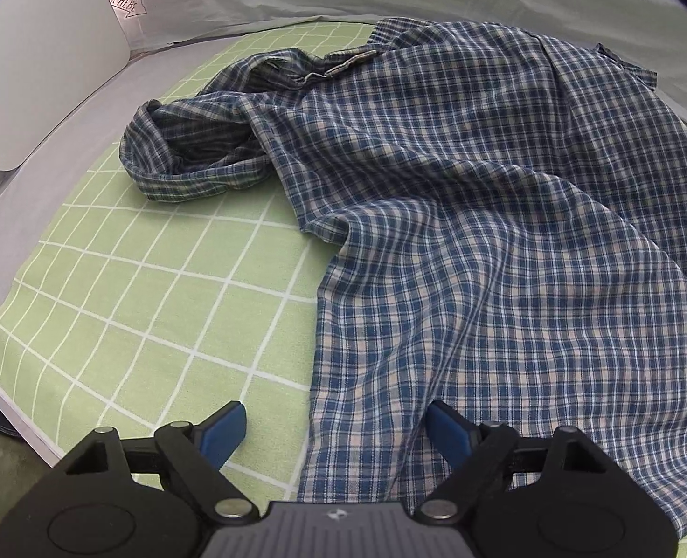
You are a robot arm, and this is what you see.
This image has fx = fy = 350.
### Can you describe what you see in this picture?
A rumpled blue and white checked garment lies spread over a light green cover with white grid lines, with the two blue-padded fingers of a black gripper at the bottom.

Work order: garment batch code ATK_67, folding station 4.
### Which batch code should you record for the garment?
The garment batch code is ATK_67.

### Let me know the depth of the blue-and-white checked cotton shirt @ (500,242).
18.6 cm

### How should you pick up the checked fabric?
Pinch a raised fold gently and lift slowly so that the cloth underneath isn't dragged along.

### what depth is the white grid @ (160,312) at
19.0 cm

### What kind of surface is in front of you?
A padded surface with a light green, white-lined cover

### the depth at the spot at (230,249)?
21.1 cm

